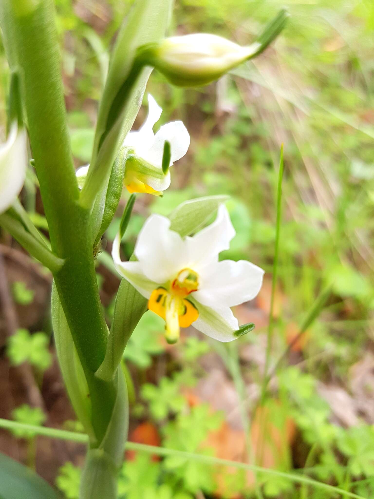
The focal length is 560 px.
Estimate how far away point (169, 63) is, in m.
0.082
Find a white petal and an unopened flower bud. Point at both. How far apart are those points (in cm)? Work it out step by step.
White petal: pixel (229, 283), depth ≈ 9.2 cm
Unopened flower bud: pixel (204, 55), depth ≈ 8.1 cm
Gap across the image ≈ 3.4 cm
Depth gap = 9.2 - 8.1 = 1.1 cm
Straight-line distance = sqrt(gap across the image^2 + depth gap^2) = sqrt(3.4^2 + 1.1^2) = 3.6 cm
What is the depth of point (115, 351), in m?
0.103
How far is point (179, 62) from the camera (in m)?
0.082
